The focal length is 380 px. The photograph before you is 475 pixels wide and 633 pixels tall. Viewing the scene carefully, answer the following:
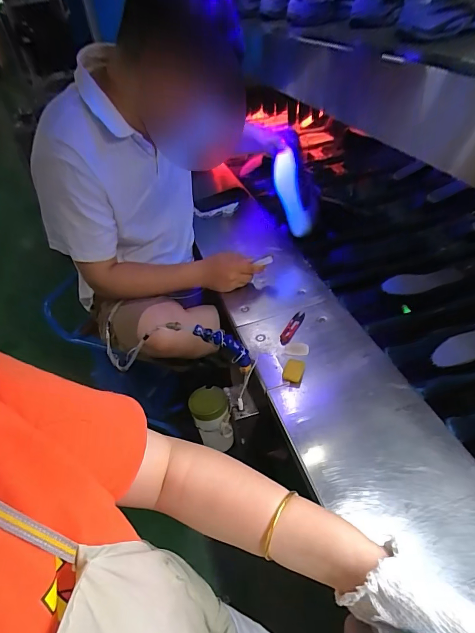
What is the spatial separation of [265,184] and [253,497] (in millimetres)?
1373

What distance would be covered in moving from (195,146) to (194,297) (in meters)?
0.510

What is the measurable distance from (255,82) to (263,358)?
0.729m

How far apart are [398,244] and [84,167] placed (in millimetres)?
833

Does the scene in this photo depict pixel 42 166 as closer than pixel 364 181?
Yes

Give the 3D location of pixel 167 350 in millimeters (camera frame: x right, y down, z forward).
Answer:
(-157, 84, 838)

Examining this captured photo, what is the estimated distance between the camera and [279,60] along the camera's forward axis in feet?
3.285

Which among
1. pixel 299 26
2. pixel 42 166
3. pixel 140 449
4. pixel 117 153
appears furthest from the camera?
pixel 299 26

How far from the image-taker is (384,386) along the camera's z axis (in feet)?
2.162

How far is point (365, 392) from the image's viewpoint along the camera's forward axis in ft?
2.154

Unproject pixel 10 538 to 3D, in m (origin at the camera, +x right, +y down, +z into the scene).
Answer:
(-0.108, 0.106, 0.161)

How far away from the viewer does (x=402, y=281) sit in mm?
859

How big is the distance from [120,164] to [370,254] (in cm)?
69.4

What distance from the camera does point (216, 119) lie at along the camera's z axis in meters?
1.107

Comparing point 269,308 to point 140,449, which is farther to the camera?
point 269,308

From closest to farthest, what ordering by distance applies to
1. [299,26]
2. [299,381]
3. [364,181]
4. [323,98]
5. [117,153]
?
[299,381]
[117,153]
[299,26]
[323,98]
[364,181]

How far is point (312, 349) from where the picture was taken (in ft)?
2.499

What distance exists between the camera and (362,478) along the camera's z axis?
0.526m

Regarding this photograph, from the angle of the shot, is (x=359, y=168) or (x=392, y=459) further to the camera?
(x=359, y=168)

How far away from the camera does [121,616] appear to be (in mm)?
175

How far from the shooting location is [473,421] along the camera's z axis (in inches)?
26.00

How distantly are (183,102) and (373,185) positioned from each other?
2.422 feet

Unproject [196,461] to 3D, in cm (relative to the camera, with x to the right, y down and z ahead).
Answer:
(-3.8, 13.6, 32.7)
